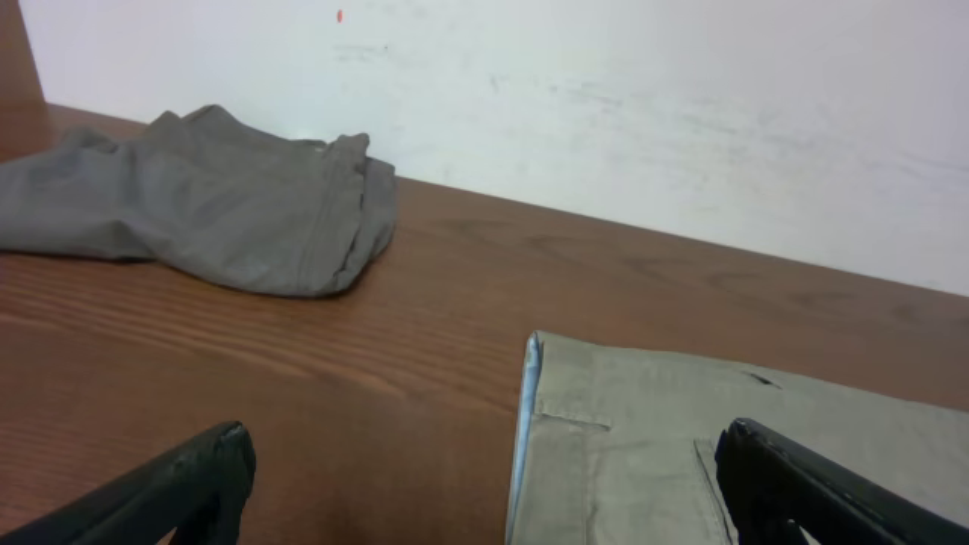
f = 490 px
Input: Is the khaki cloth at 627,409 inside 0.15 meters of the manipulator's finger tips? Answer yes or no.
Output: No.
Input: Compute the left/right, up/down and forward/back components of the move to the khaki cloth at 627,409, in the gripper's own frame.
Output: Right: 0.100 meters / down: 0.168 meters / forward: 0.200 meters.
